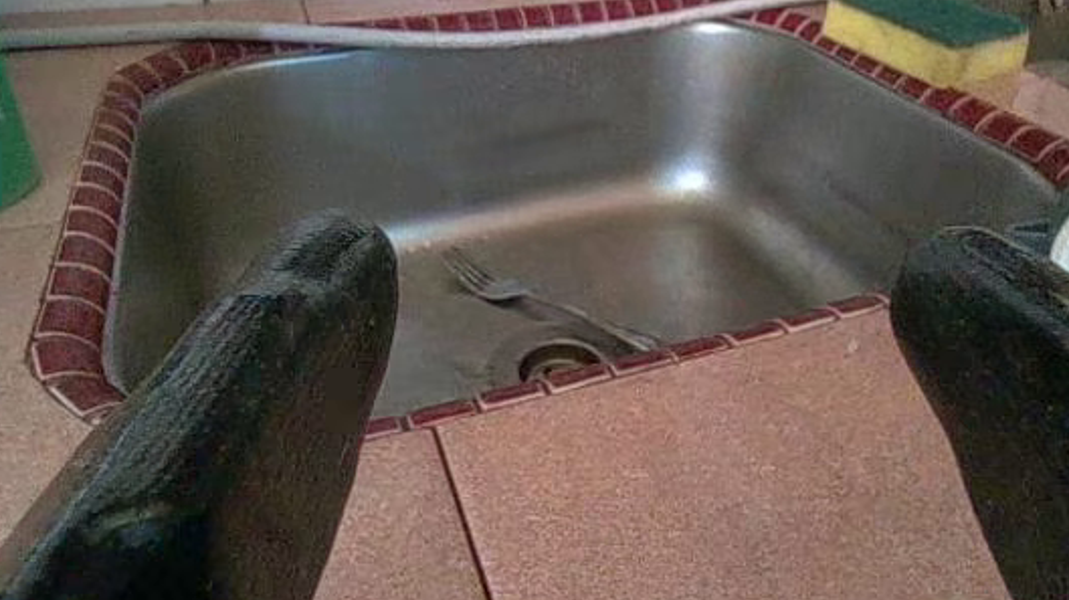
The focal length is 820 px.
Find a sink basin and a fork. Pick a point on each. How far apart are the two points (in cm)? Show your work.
Sink basin: pixel (698, 180), depth ≈ 60.3 cm
Fork: pixel (477, 281), depth ≈ 53.1 cm
Gap across the image ≈ 16.6 cm
Depth gap = 60.3 − 53.1 = 7.2 cm
Distance = √(gap across the image² + depth gap²) = √(16.6² + 7.2²) = 18.1 cm
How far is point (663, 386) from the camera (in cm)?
22.5
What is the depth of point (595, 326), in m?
0.50
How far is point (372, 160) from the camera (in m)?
0.51
